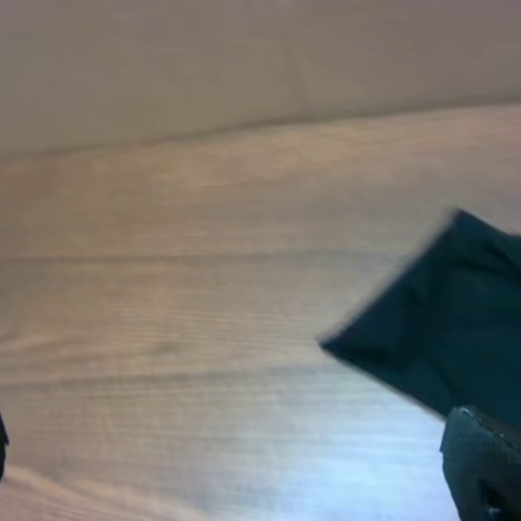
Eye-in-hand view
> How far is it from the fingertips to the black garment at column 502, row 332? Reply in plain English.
29.4 centimetres from the fingertips.
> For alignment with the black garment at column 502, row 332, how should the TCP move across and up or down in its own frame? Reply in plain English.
Move the gripper 18.9 centimetres right and 10.6 centimetres down.
